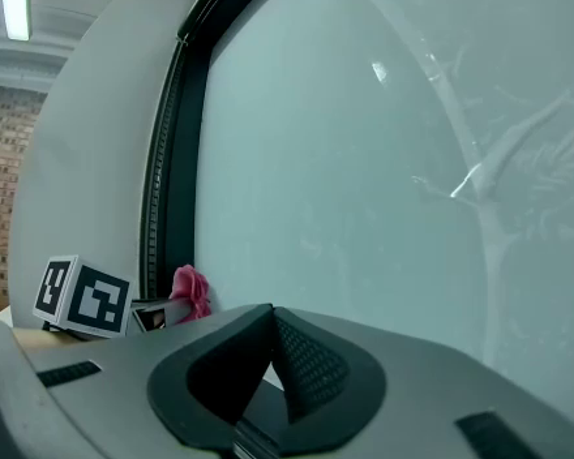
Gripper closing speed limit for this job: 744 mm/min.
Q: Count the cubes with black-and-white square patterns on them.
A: There is one cube with black-and-white square patterns.
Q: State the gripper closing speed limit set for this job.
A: 744 mm/min
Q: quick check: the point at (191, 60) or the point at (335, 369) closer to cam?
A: Closer: the point at (335, 369)
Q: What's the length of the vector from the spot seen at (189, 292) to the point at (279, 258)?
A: Roughly 17.3 centimetres in a straight line.
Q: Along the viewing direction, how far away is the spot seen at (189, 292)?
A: About 27.7 centimetres from the camera.
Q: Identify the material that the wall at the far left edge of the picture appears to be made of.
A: The wall at the far left edge appears to be made of brick.
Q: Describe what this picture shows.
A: A wide-angle view past a dark gripper shows a large pale, glossy panel with a black edge, a marker-patterned cube and a crumpled pink item at the lower left, and a brick wall in the background.
